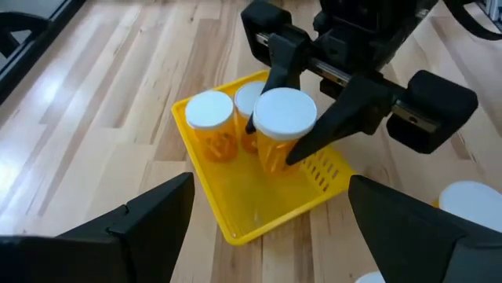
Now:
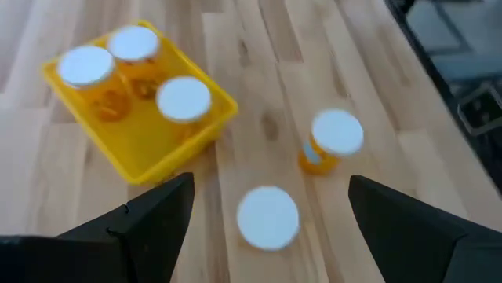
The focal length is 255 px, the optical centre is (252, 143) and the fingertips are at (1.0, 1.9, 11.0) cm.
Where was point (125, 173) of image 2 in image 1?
[225, 227]
